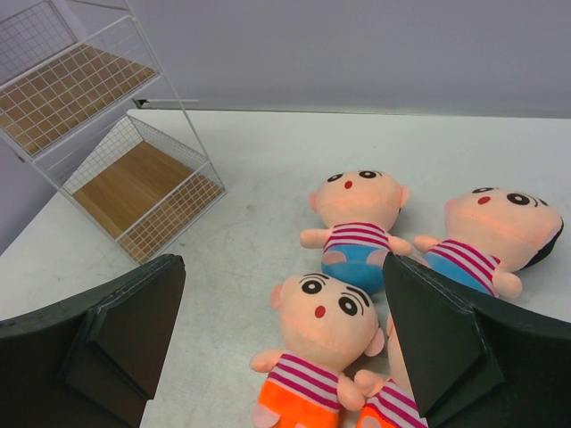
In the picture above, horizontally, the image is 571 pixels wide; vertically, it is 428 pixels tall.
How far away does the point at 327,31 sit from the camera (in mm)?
627

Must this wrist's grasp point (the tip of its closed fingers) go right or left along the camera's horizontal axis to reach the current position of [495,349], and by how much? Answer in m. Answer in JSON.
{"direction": "right", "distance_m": 0.047}

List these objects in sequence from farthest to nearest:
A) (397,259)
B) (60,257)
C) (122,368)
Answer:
1. (60,257)
2. (397,259)
3. (122,368)

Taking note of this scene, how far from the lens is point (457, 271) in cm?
37.2

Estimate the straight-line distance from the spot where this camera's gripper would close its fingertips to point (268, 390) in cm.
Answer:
26.0

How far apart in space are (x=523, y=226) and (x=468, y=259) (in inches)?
2.48

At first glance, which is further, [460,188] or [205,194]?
[205,194]

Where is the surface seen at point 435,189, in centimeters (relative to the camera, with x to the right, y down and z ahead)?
(23.2, -3.6, 53.4)

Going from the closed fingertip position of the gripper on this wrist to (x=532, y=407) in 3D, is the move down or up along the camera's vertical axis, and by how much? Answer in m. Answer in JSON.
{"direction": "down", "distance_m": 0.017}

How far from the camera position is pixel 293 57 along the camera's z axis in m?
0.692

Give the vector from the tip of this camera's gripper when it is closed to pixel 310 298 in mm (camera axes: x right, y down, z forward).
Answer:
(31, 72, 225)

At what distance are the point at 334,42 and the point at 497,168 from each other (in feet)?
1.165

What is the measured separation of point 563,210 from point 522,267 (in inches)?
5.86

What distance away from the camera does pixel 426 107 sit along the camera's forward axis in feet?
2.214

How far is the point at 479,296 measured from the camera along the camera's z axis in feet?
0.307

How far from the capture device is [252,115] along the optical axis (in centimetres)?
77.1

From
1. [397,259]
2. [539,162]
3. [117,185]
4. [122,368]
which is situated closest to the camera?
[122,368]

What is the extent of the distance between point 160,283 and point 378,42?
2.044 ft

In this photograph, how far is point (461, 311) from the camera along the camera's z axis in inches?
3.32

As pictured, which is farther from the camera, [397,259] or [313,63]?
[313,63]

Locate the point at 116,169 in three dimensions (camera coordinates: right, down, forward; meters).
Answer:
(-0.357, -0.092, 0.747)

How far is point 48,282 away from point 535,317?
717 mm

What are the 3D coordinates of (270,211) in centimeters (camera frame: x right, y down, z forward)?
(-2.1, -0.2, 58.6)

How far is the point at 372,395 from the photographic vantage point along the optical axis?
0.337 metres

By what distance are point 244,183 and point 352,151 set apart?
203mm

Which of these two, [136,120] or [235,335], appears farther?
[136,120]

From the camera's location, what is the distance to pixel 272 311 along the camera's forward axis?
1.561 feet
